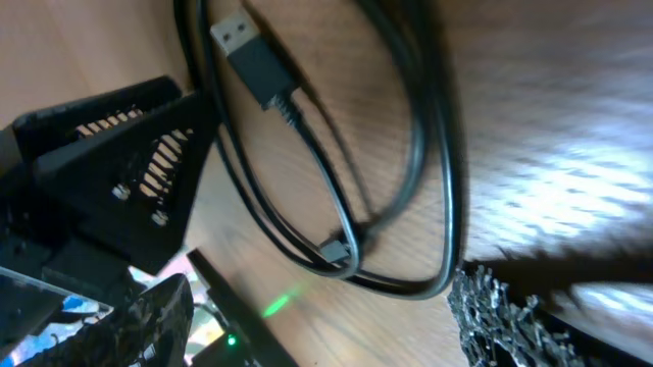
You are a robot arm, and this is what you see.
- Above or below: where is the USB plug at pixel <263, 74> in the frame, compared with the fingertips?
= above
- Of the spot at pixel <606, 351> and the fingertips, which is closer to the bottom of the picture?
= the spot at pixel <606, 351>
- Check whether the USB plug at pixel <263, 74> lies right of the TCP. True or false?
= false
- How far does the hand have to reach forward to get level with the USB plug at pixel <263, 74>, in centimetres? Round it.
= 4
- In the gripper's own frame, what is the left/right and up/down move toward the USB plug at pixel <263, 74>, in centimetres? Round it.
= left by 2 / up by 6
